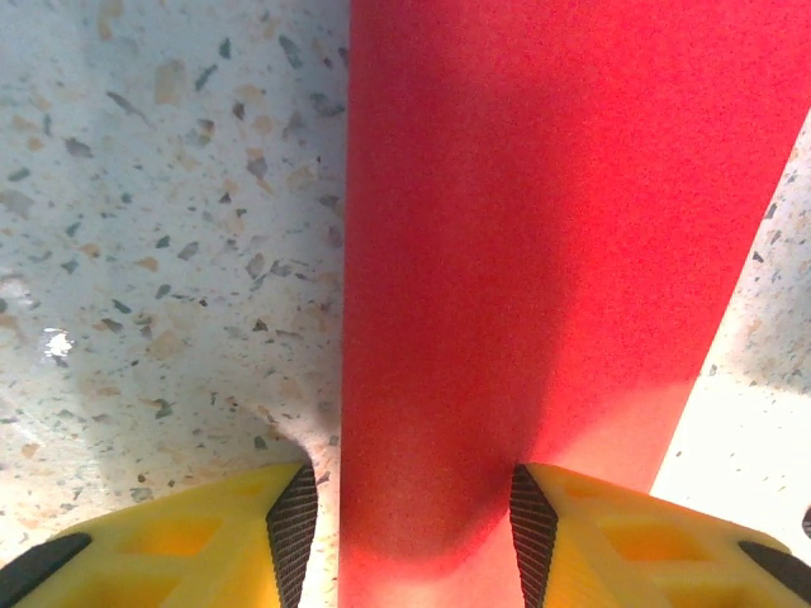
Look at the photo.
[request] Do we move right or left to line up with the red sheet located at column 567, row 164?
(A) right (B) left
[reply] (A) right
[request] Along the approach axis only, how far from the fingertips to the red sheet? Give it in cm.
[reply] 1 centimeter
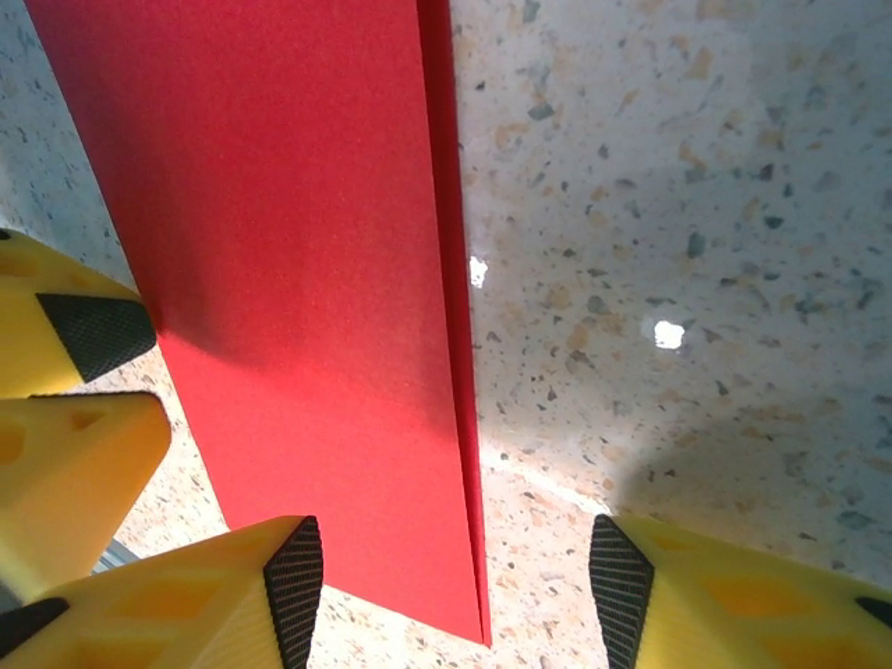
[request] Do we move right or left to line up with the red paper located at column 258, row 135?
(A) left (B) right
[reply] (A) left
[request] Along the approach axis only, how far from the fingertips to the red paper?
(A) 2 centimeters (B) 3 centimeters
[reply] (B) 3 centimeters
